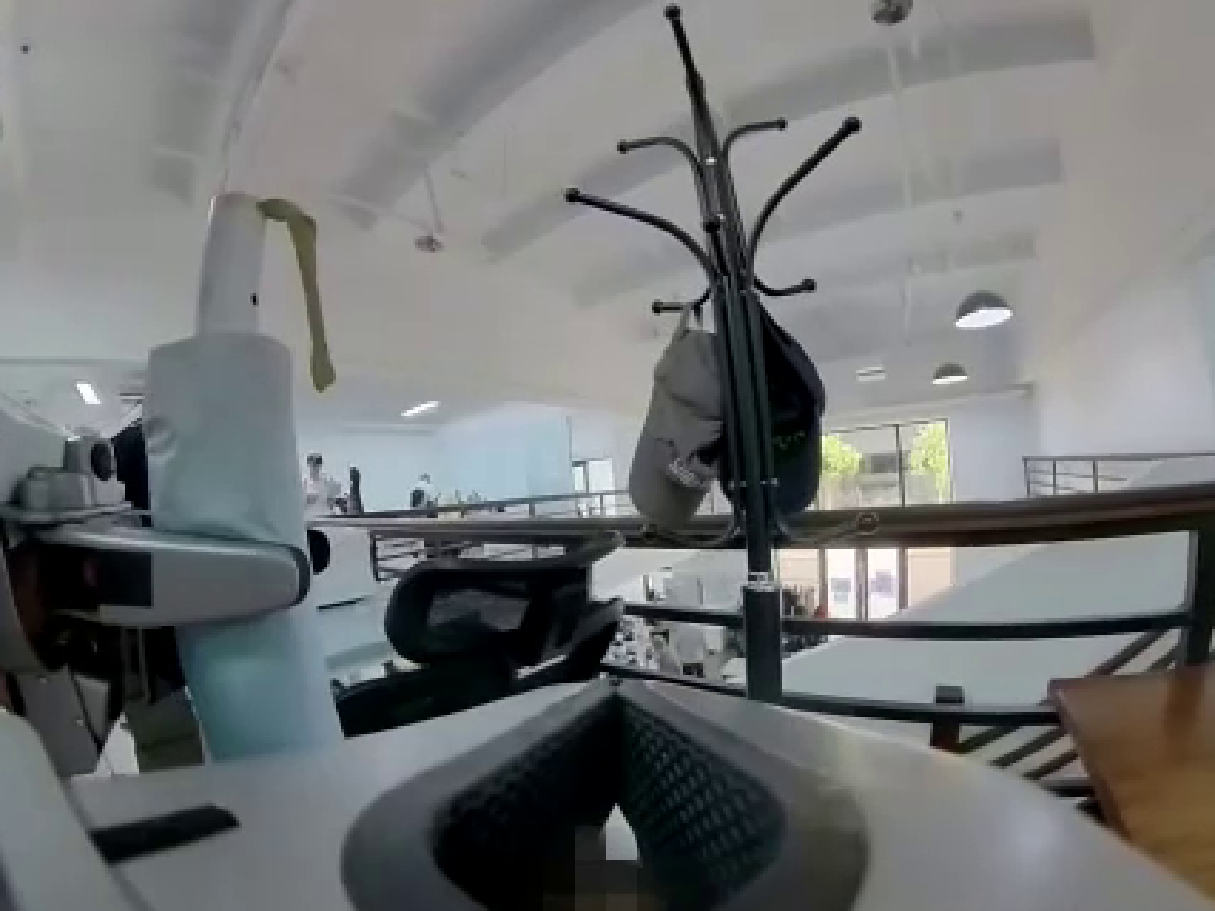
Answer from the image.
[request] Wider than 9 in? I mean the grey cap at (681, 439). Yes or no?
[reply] no
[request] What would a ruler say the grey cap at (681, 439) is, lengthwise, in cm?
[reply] 28.2 cm
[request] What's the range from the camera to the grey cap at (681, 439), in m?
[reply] 0.582 m
